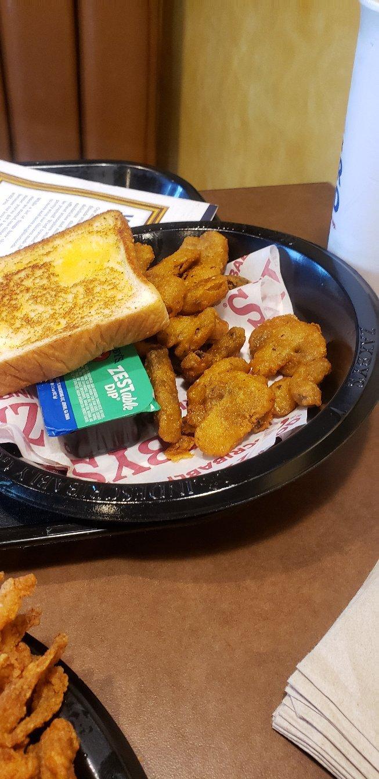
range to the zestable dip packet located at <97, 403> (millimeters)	582
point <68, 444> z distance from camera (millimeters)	590
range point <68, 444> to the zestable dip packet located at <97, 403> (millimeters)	33
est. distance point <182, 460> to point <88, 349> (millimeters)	93
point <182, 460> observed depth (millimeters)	586
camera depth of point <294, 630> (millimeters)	515
